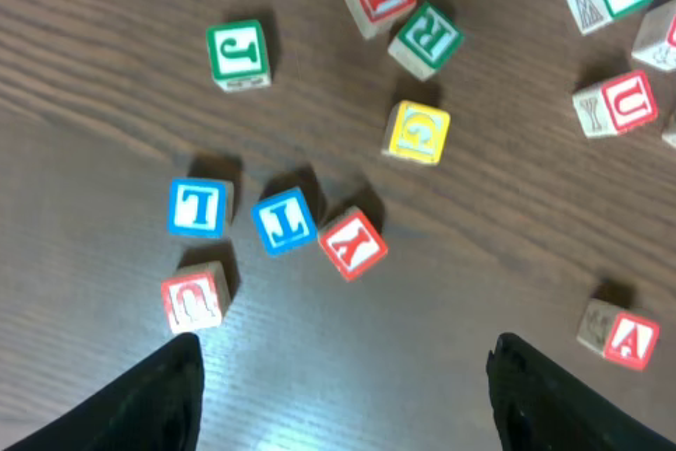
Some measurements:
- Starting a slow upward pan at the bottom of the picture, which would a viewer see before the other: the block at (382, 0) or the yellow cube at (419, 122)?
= the yellow cube
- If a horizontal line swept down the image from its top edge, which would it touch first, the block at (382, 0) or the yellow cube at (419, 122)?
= the block
